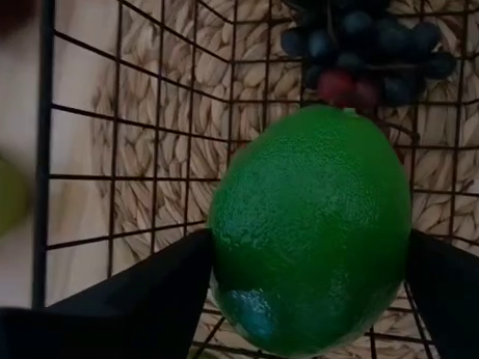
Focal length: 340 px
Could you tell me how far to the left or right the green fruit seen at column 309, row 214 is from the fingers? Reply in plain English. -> For the green fruit seen at column 309, row 214: 0.003 meters to the left.
